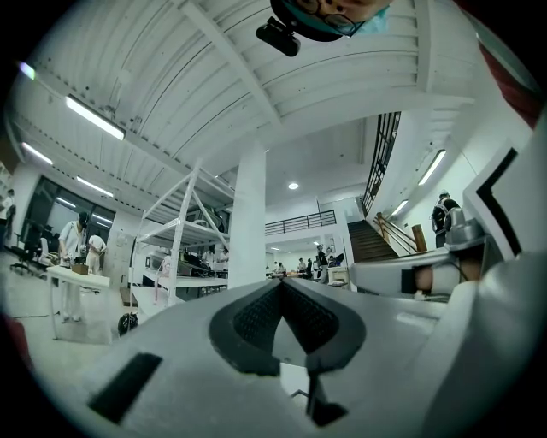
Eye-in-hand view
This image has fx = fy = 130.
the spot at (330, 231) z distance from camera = 6.75 m
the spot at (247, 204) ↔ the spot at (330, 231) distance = 6.42 m
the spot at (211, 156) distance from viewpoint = 2.03 m
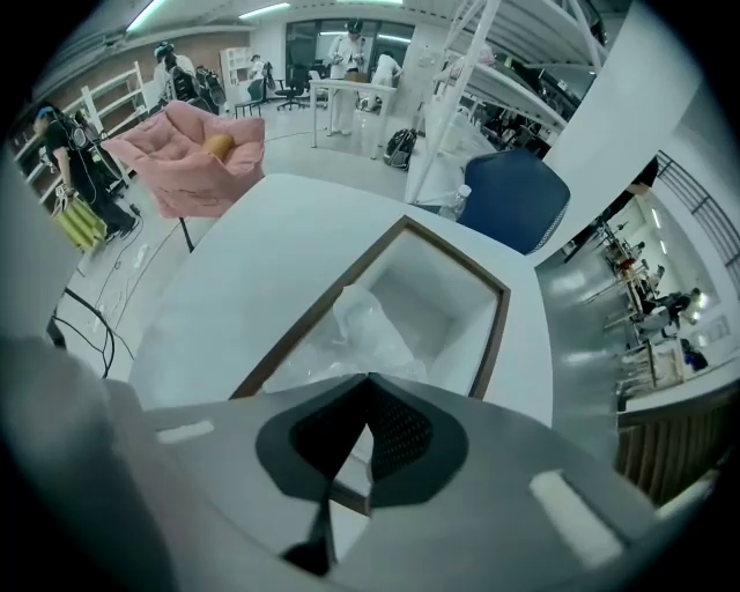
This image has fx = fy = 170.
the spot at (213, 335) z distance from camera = 0.17 m
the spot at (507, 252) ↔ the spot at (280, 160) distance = 2.28 m
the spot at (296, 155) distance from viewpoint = 1.63 m
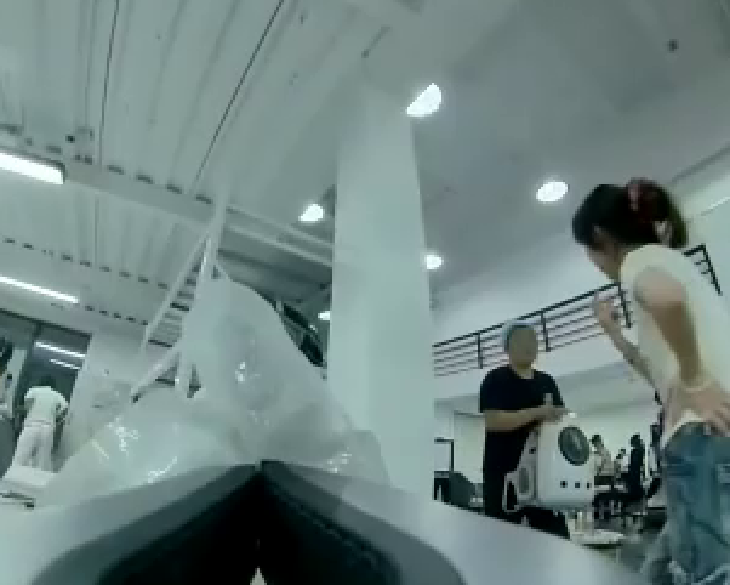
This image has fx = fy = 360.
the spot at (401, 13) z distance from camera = 1.32 m
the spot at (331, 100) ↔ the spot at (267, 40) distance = 0.47 m
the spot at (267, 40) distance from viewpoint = 1.57 m
